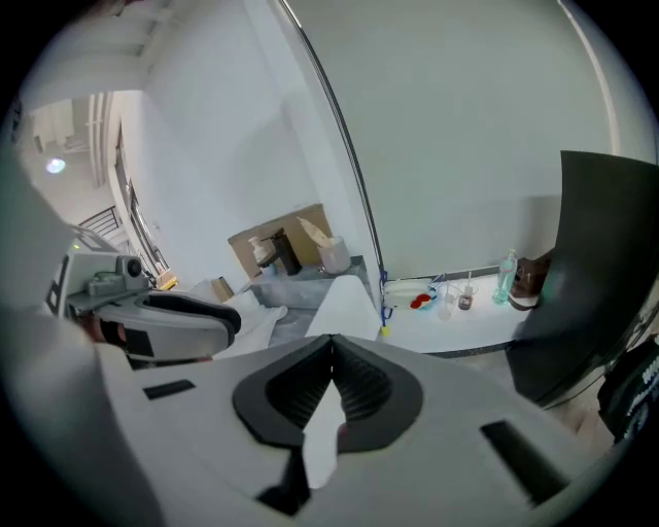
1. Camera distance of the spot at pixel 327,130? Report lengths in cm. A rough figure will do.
I'd say 41 cm.
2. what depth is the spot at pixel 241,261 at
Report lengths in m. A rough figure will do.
About 0.82 m.
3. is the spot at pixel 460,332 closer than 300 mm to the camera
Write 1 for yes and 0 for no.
0
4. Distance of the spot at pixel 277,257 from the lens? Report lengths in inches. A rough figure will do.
It's roughly 19 in from the lens.
